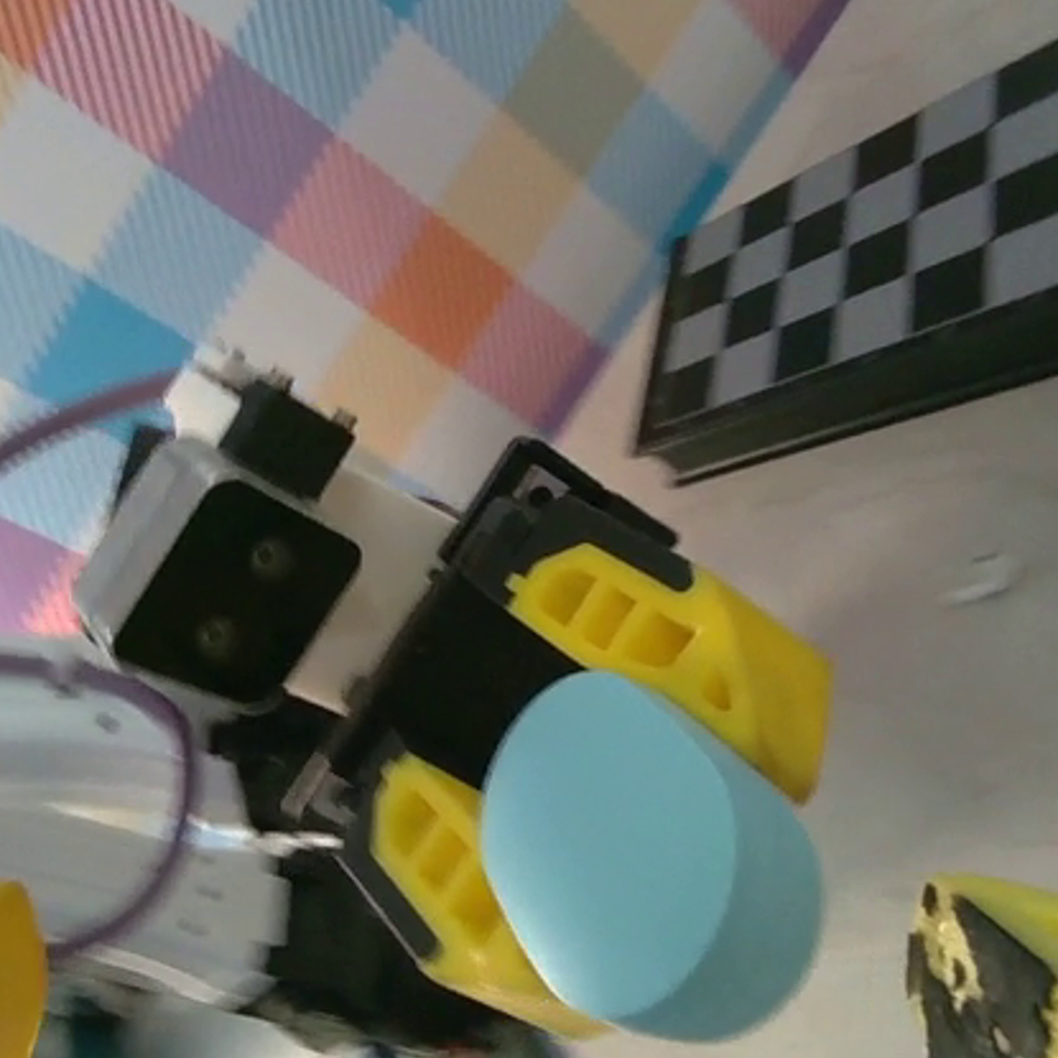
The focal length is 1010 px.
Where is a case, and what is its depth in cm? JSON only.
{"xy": [659, 857], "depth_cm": 13.1}
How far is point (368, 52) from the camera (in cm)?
67.7
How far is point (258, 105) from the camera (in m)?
0.663
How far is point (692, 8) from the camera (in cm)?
75.3
